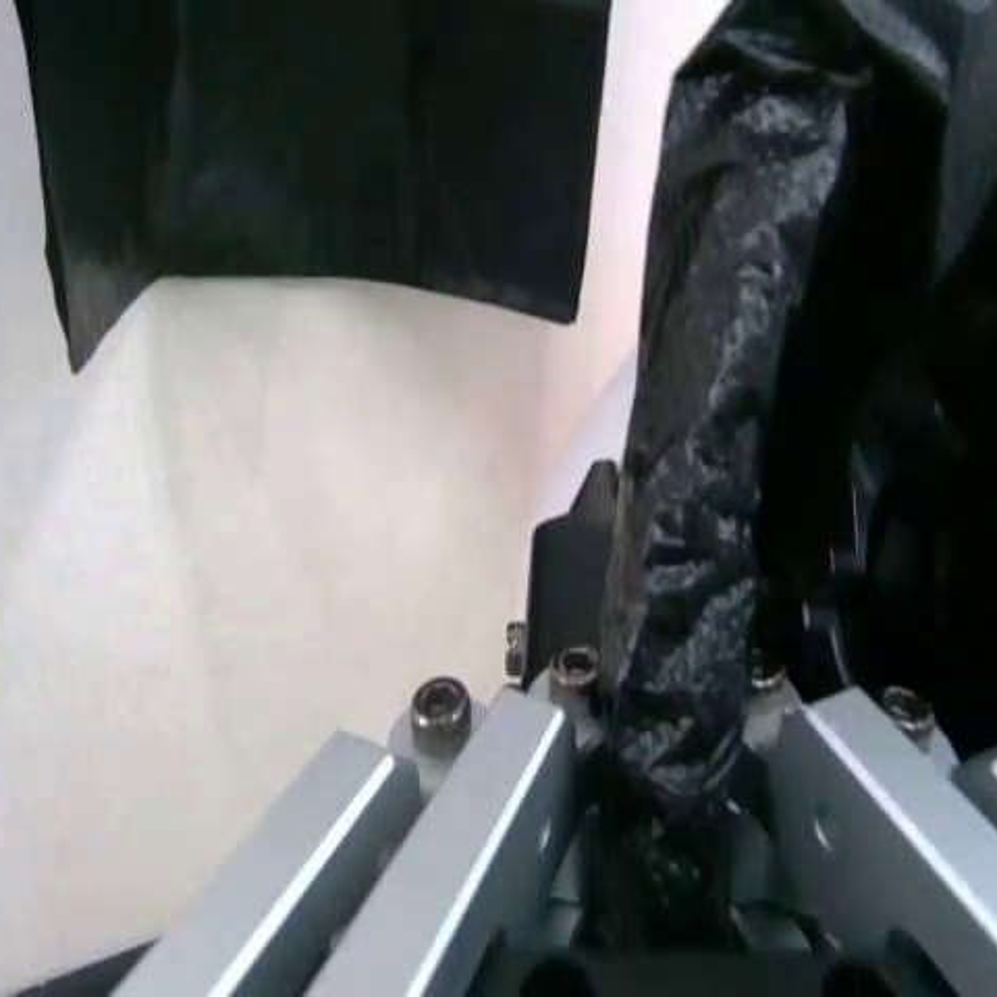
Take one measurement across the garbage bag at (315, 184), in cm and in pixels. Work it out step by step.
True size ≈ 22.3 cm
Edges: (44, 184), (590, 184)
Size in the image = 590 − 44 = 546 px
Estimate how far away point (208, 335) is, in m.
0.360
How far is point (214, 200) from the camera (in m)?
0.331
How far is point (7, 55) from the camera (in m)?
0.276
